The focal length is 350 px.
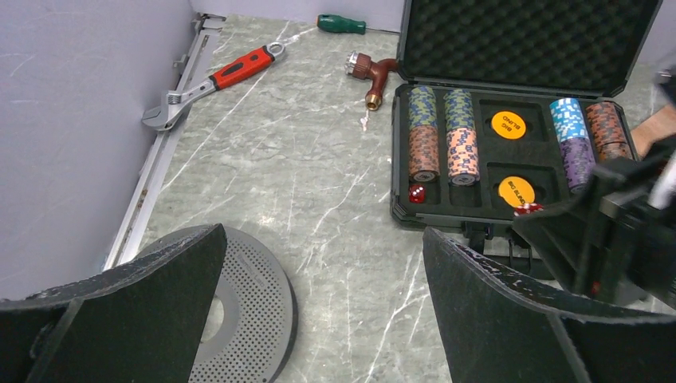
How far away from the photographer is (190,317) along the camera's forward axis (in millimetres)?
114

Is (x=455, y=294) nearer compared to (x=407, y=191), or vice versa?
(x=455, y=294)

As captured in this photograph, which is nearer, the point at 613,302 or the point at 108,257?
the point at 613,302

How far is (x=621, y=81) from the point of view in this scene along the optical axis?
1.624ft

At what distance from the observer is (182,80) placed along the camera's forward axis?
59.2 cm

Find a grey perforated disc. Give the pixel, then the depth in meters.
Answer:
(248,320), 0.357 meters

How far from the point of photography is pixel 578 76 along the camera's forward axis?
0.511 meters

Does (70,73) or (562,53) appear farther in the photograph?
(562,53)

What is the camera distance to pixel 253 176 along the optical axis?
19.62 inches

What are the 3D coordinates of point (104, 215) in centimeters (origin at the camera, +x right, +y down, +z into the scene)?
(-32.1, 3.1, 47.0)

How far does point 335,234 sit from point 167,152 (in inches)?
11.44

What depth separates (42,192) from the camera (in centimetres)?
37.0

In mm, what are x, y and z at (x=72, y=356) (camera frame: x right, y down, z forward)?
(-50, 31, 64)

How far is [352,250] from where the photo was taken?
0.457m

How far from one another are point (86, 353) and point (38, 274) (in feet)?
1.391

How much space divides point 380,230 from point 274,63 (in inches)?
13.40

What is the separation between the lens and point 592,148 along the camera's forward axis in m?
0.473

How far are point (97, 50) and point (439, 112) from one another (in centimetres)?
45.1
